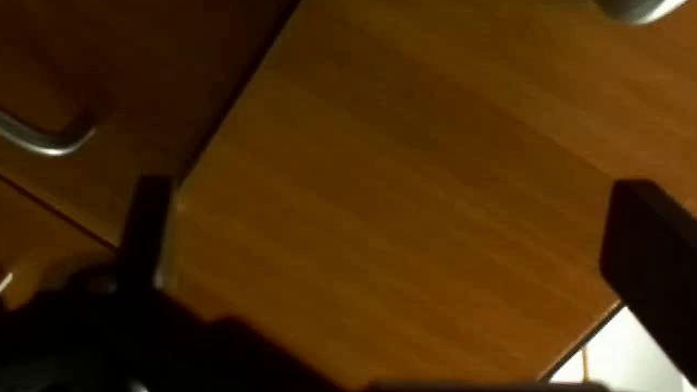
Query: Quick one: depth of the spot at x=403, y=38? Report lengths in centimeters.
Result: Close to 19.8 cm.
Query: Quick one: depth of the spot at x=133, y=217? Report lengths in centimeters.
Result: Close to 13.3 cm.
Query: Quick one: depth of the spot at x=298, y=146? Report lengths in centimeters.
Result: Close to 21.4 cm.
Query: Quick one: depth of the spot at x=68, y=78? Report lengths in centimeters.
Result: Close to 31.5 cm.
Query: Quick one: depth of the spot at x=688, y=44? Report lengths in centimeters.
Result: Close to 19.3 cm.
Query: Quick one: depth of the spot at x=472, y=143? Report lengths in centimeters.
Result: Close to 20.9 cm.
